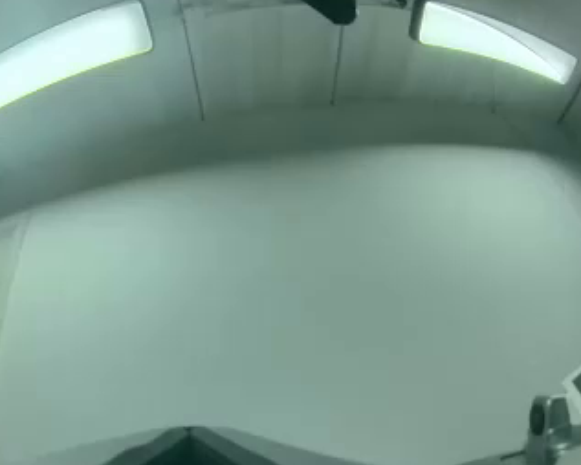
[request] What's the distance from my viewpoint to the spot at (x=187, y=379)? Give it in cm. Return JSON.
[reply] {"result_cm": 62.1}
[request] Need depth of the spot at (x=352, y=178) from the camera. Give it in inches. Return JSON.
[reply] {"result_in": 45.6}
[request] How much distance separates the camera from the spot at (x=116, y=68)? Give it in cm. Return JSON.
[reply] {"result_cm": 99.2}
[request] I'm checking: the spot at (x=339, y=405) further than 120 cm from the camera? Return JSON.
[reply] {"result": false}
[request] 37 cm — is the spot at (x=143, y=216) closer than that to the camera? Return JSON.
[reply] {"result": false}
